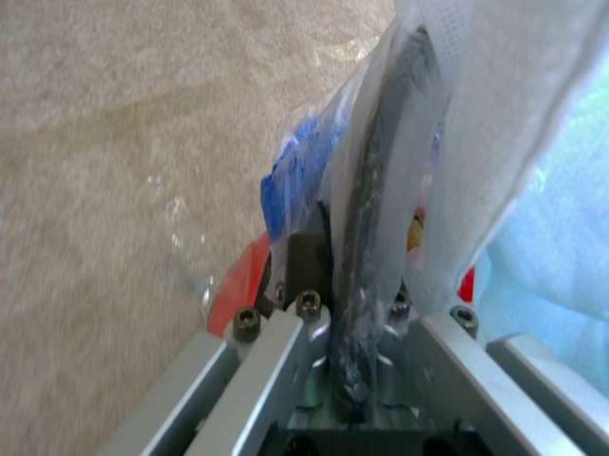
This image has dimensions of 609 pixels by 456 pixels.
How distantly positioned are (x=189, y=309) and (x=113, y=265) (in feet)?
0.318

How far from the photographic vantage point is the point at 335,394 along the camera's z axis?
0.093m

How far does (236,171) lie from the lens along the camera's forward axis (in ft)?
1.634

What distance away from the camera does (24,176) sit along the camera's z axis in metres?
0.371

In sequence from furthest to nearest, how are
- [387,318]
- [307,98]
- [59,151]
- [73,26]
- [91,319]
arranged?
[307,98] → [73,26] → [59,151] → [91,319] → [387,318]

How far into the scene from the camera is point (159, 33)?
548 mm

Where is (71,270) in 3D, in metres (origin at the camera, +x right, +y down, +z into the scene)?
(-0.266, 0.038, 0.352)

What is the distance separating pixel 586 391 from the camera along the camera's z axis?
65 mm

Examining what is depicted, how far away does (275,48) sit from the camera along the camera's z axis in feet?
2.180

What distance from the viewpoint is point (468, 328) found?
0.087 metres

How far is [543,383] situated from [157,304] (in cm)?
38.6

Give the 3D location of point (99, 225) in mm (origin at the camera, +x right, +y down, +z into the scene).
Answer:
(-254, 0, 383)

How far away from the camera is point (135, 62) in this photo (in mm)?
502

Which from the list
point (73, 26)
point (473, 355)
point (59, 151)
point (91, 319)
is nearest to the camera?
point (473, 355)

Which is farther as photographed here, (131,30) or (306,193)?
(131,30)

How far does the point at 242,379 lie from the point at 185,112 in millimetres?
496

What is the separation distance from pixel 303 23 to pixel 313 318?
76.0cm

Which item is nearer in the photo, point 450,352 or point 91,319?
point 450,352

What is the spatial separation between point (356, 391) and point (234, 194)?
1.361ft

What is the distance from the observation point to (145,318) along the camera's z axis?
1.194 ft

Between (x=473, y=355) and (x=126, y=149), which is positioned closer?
(x=473, y=355)

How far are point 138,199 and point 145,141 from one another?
7.7 cm

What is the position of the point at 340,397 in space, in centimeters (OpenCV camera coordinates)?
(1.1, 3.8, 9.1)
